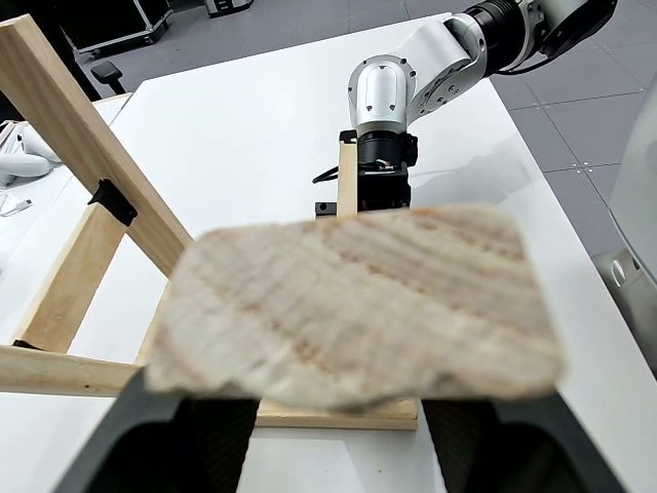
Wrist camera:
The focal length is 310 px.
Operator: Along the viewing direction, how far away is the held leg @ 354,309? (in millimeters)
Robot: 58
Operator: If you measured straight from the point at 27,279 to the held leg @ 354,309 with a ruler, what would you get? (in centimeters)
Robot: 48.1
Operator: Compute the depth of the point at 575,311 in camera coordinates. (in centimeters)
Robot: 24.8
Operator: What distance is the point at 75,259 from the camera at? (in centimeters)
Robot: 16.8
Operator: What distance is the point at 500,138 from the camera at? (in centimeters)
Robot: 38.8
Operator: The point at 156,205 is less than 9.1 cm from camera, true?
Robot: No.
